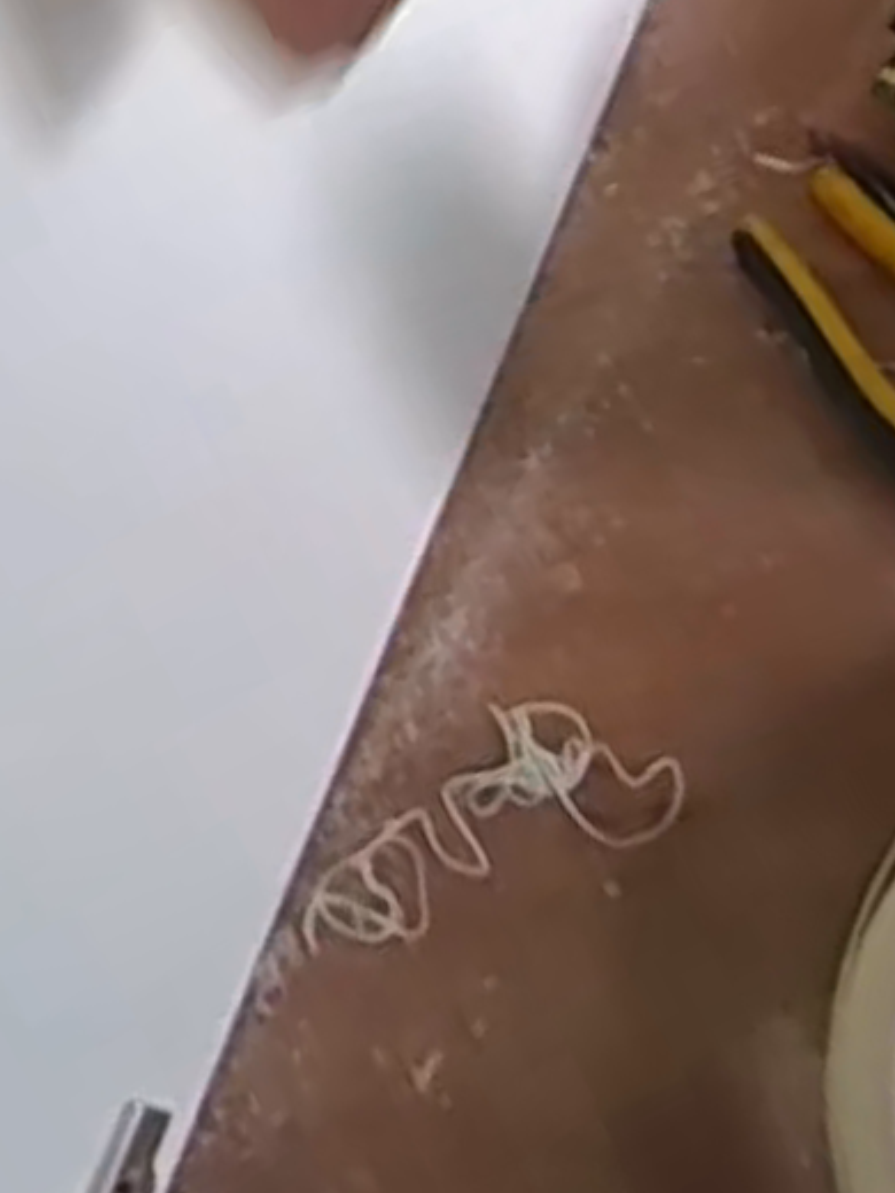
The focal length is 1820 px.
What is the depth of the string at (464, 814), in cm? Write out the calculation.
Edge pixels: (296, 932), (684, 772)
Physical size ≈ 12.4 cm
Apparent size = √((684 − 296)² + (932 − 772)²) = 420 px
Depth = focal length × physical size ÷ apparent size = 1820 × 12.4 ÷ 420 = 53.7 cm
